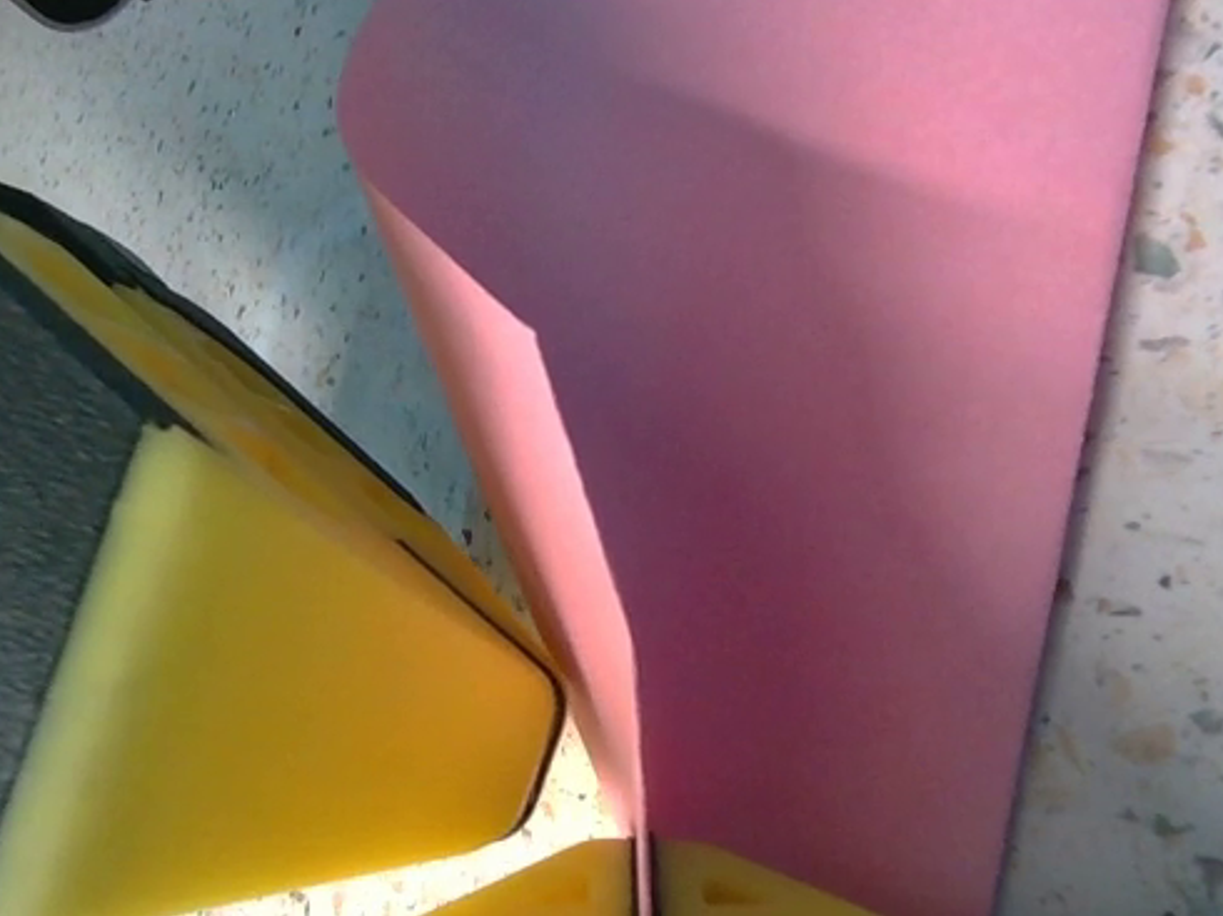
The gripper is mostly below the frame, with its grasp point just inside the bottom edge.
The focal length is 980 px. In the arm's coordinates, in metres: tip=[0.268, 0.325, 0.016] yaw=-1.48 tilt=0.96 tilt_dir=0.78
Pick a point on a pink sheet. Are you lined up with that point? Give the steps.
Pink sheet: at (750, 203)
Where the gripper would land if it went straight down: (649, 894)
Offset right in the image: about 0.014 m
Offset up in the image: about 0.068 m
Image right, in the arm's axes = (cos(yaw), sin(yaw)) = (cos(-1.48), sin(-1.48)) = (0.091, -0.996)
Image up, in the arm's axes = (-sin(yaw), cos(yaw)) = (0.996, 0.091)
Move = offset right * image right + offset up * image up = 0.014 * (0.091, -0.996) + 0.068 * (0.996, 0.091) = (0.069, -0.008) m
Target = tip + move = (0.268, 0.325) + (0.069, -0.008) = (0.337, 0.317) m
Length of the move = sqrt(0.069^2 + (-0.008)^2) = 0.069 m
Lined up (within 0.02 m)? 0.069 >= 0.02, so no
